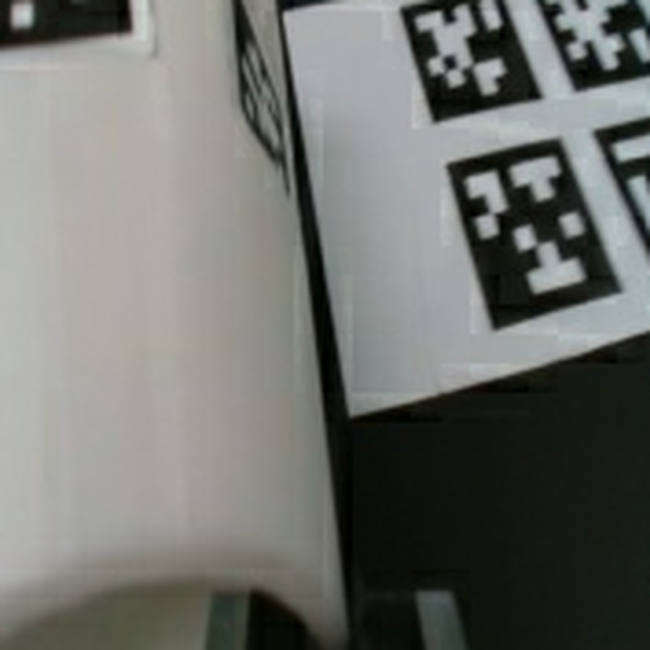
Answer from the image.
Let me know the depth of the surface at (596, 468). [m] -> About 0.180 meters
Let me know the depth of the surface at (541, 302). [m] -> About 0.203 meters
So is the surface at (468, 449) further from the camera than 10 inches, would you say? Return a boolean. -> False
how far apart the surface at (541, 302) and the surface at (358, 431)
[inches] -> About 2.8 inches
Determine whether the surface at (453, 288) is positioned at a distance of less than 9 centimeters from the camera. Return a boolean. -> False
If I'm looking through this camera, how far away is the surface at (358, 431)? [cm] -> About 18.2 centimeters
